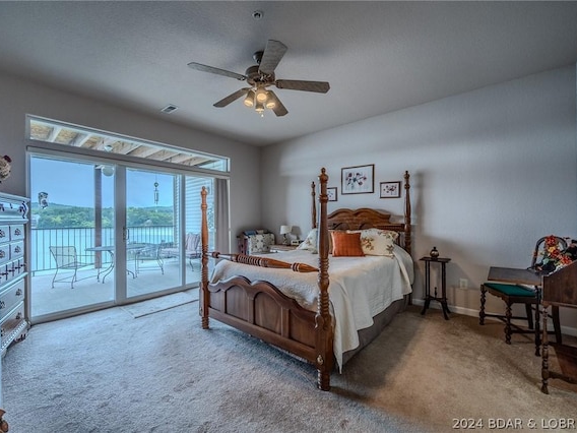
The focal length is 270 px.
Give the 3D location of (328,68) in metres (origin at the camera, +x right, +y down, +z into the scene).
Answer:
(0.43, -1.59, 2.87)

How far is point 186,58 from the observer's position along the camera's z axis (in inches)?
105

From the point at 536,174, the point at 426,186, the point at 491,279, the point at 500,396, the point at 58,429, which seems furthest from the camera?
the point at 426,186

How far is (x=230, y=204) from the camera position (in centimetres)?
535

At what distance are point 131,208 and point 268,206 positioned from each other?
2669 millimetres

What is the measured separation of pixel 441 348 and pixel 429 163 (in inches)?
95.2

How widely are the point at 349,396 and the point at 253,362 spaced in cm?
90

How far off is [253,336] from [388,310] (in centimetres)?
160

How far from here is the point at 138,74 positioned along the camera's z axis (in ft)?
9.62

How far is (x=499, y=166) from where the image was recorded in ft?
11.0

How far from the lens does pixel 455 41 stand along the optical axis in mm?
2466

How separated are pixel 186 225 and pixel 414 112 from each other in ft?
13.6

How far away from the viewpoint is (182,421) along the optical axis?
173cm

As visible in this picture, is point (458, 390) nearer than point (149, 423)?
No

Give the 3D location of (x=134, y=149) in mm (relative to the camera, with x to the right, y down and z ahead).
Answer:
(-2432, -1048, 4146)

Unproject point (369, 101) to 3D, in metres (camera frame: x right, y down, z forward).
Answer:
(1.11, -1.60, 3.72)

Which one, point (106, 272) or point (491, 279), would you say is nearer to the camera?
point (491, 279)

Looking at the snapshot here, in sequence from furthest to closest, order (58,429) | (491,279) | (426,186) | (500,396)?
1. (426,186)
2. (491,279)
3. (500,396)
4. (58,429)

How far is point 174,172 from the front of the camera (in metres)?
4.52

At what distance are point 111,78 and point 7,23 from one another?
2.98 feet

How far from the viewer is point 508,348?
2.65 metres

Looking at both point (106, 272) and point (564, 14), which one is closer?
point (564, 14)

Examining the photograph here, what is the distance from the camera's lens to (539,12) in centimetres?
216
